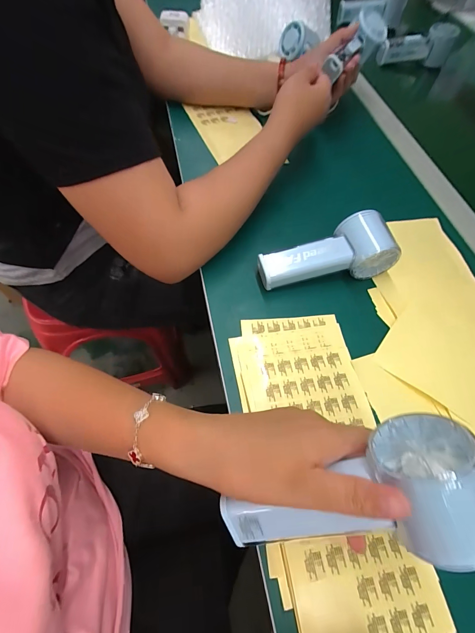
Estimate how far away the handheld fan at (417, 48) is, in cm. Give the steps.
Edges: (380, 46), (451, 49)
Real size ≈ 14.5 cm
Size in the image = √((451 - 380)² + (49 - 46)²) = 71 px
Focal length ≈ 310 px
Distance from the camera = focal length × real size / size in the image = 310 × 14.5 / 71 = 63.3 cm
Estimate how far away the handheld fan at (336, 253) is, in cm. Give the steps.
Edges: (264, 288), (391, 233)
Real size ≈ 15.6 cm
Size in the image = √((391 - 264)² + (288 - 233)²) = 138 px
Distance from the camera = focal length × real size / size in the image = 310 × 15.6 / 138 = 35.0 cm
